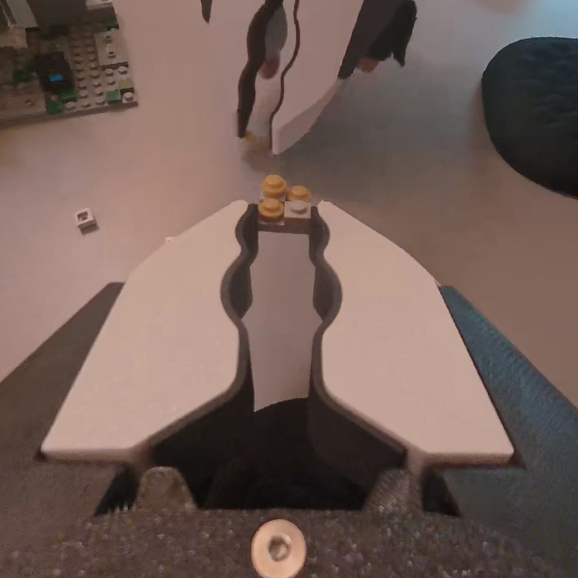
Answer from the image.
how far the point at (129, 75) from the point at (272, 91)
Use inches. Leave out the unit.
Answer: 3.4
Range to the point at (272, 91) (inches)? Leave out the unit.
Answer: 10.3
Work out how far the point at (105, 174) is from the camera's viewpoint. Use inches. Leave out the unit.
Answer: 9.0
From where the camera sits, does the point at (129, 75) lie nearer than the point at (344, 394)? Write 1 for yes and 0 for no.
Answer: 0
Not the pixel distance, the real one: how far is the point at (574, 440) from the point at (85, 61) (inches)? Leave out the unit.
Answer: 11.8
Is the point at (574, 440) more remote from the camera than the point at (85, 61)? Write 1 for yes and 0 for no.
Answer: 0
